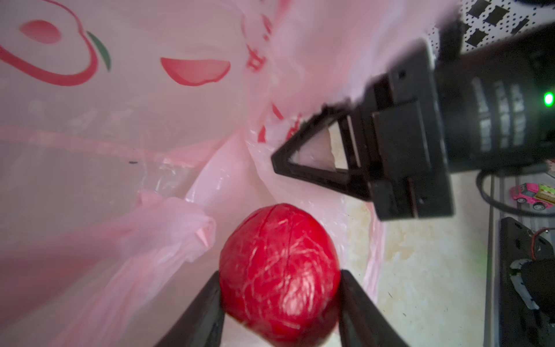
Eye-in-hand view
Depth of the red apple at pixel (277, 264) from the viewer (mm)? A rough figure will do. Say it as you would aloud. Seventy-four millimetres
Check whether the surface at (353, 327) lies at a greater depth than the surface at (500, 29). No
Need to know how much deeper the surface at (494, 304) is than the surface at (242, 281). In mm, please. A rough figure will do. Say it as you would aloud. One hundred seventy-three millimetres
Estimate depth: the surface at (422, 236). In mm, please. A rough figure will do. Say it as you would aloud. Two hundred seventy-seven millimetres
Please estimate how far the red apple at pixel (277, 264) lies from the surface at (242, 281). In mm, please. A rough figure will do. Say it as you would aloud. Fourteen millimetres
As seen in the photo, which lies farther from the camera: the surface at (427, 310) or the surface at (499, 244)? The surface at (499, 244)
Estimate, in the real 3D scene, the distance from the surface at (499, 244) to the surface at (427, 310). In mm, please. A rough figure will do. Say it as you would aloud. One hundred eighty-two millimetres
